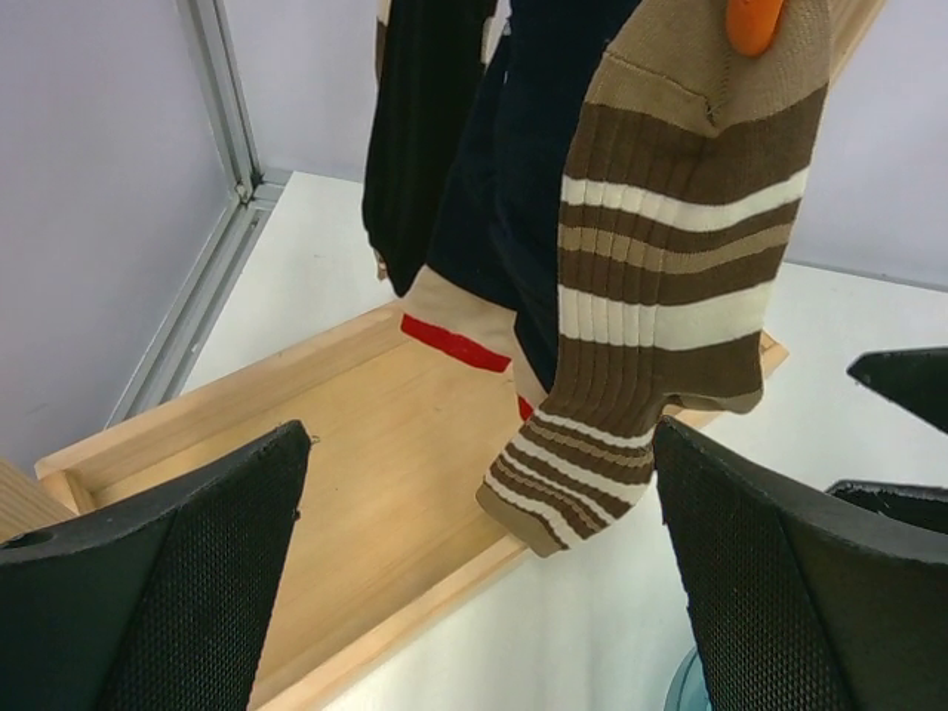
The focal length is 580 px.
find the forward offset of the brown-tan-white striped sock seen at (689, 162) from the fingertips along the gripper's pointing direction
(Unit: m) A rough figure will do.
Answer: 0.07 m from the fingertips.
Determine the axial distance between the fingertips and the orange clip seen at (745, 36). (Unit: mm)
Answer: 78 mm ahead.
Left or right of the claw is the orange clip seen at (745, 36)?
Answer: From what I can see, right.
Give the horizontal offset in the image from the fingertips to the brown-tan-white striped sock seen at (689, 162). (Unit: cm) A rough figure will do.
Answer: Maybe 6 cm to the right.
